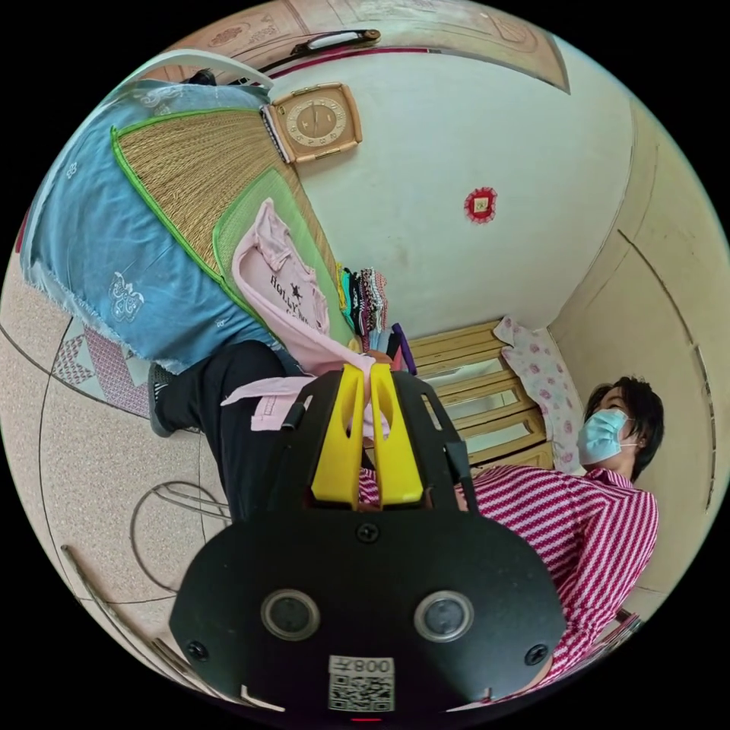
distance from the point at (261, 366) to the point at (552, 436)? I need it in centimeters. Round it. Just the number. 225
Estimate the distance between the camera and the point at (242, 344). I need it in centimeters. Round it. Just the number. 39
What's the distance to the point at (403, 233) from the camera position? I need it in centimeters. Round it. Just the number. 119
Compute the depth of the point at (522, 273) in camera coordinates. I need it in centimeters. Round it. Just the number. 156
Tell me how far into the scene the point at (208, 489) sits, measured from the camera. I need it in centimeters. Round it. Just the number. 61
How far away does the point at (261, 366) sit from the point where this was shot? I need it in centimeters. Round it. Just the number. 36
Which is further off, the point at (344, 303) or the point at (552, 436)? point at (552, 436)
